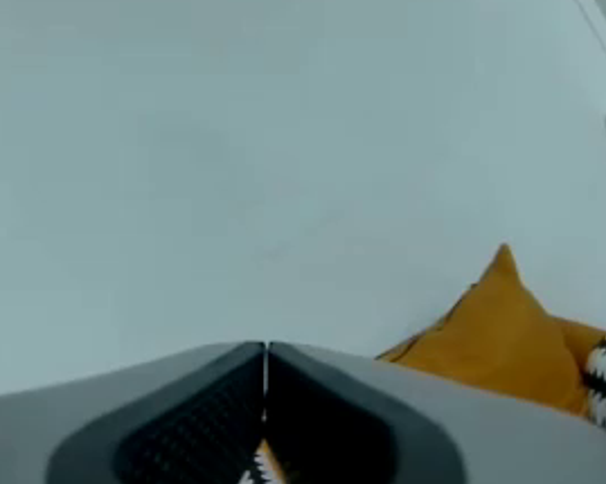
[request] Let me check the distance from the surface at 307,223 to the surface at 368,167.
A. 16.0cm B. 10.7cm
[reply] A
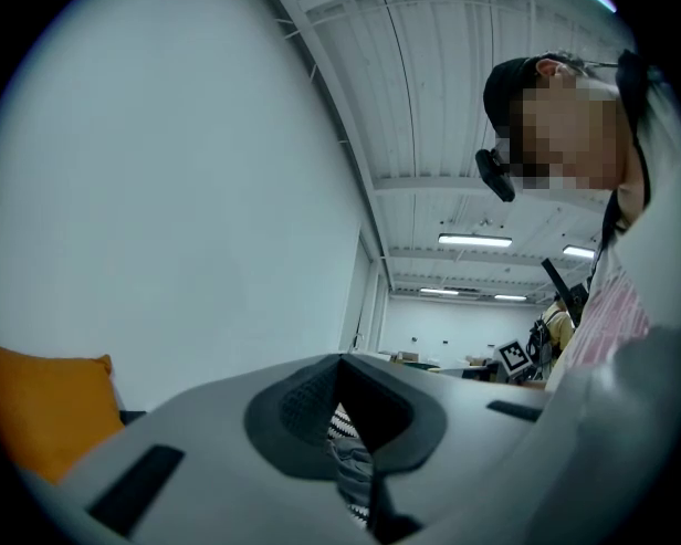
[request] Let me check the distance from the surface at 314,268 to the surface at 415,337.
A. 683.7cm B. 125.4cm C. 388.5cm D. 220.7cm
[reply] C
